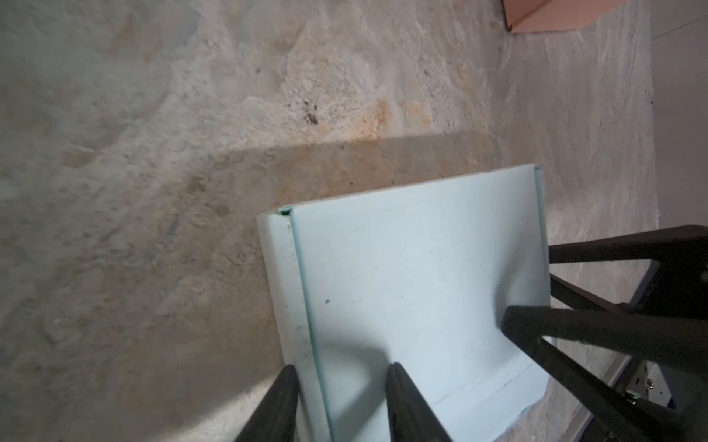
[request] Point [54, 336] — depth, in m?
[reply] 0.08 m
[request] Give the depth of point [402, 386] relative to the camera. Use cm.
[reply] 8 cm
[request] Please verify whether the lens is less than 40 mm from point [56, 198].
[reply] No
